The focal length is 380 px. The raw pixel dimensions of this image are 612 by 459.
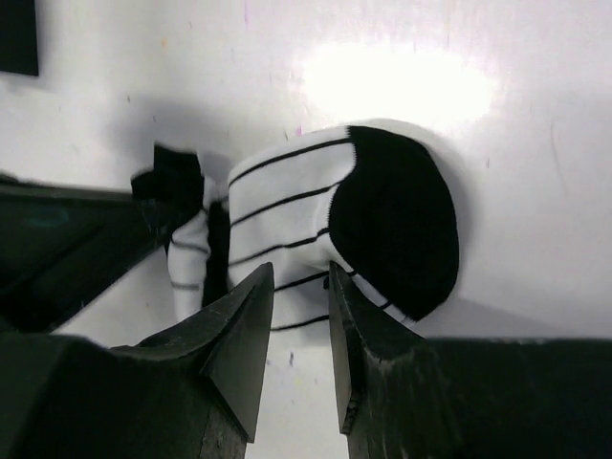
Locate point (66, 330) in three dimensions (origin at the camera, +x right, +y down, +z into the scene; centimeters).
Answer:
(-21.4, 8.9, 32.2)

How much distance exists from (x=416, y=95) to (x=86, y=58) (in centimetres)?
21.9

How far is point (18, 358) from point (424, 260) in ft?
0.367

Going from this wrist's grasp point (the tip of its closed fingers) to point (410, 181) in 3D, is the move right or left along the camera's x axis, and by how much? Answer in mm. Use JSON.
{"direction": "right", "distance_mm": 37}

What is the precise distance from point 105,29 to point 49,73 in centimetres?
8.3

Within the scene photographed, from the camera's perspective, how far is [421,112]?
124mm

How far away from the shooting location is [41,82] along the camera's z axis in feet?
0.903

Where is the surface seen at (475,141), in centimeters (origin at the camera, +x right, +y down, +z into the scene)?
(5.0, -2.7, 11.6)

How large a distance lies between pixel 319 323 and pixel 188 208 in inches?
3.13

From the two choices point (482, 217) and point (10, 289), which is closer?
point (482, 217)

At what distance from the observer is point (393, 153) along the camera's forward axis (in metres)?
0.126

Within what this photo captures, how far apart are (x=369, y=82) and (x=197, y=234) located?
0.340ft

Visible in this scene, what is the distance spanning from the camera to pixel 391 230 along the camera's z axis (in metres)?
0.129

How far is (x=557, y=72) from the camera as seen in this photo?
0.333 ft

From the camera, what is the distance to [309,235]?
0.147 m

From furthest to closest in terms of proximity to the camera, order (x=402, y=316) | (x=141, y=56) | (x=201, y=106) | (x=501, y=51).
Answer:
(x=141, y=56) > (x=201, y=106) > (x=402, y=316) > (x=501, y=51)

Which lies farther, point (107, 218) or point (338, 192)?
point (107, 218)

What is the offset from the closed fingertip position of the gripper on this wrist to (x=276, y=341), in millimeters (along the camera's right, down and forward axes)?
(-12, 36, 29)

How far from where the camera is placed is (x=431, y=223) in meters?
0.123

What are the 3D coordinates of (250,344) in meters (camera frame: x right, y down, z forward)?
(-0.016, 0.030, 0.097)

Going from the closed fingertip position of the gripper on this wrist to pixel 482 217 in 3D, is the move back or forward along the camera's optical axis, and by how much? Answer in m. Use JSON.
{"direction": "back", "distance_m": 0.031}

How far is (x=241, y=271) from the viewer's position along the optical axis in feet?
0.566

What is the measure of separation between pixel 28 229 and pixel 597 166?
0.654ft

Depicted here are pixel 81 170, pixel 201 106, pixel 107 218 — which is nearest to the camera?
pixel 107 218

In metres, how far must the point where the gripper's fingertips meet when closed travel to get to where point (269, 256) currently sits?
0.019

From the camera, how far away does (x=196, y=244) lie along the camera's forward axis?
7.06 inches
